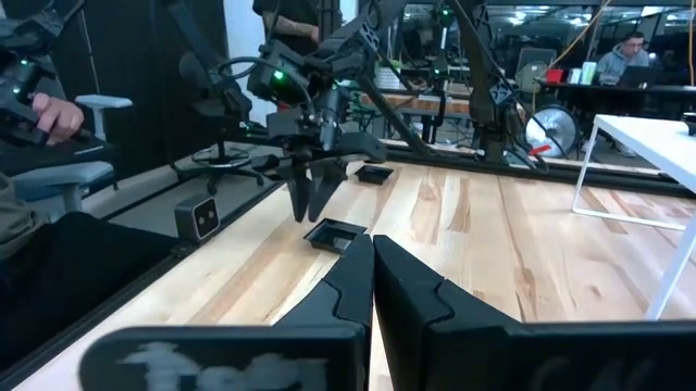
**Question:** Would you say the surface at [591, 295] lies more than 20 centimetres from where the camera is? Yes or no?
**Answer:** yes

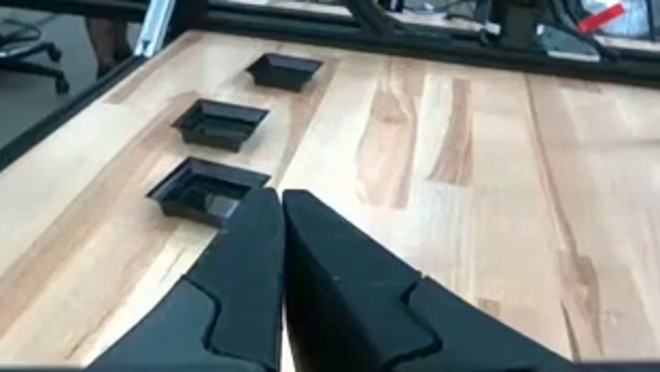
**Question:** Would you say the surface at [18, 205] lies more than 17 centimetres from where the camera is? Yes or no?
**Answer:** yes

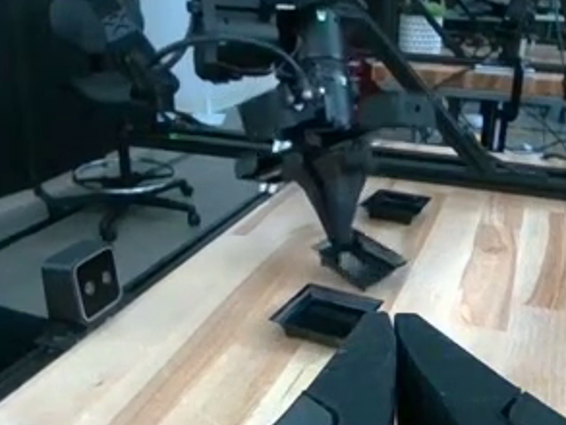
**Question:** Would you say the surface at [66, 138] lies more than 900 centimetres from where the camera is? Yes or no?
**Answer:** no

